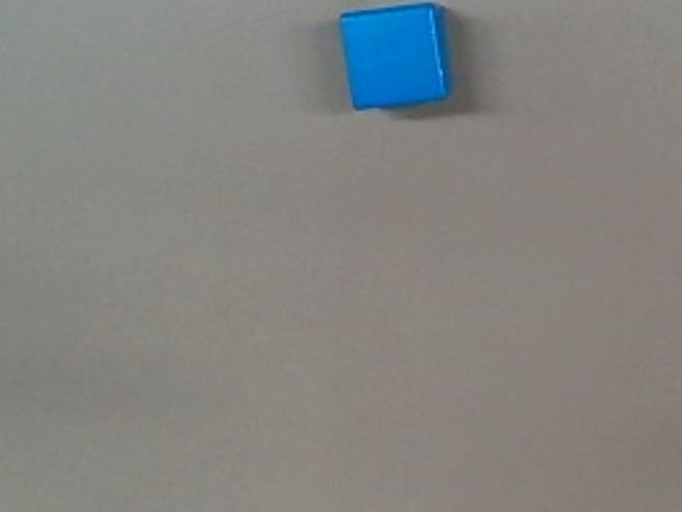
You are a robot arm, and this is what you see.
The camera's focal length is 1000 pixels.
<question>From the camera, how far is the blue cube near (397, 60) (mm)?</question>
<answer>534 mm</answer>
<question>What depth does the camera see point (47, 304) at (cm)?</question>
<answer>65.8 cm</answer>
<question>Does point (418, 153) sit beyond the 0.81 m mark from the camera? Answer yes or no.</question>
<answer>no</answer>
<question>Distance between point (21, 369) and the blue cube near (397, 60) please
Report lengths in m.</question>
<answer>0.320 m</answer>
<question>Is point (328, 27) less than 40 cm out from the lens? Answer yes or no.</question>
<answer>no</answer>
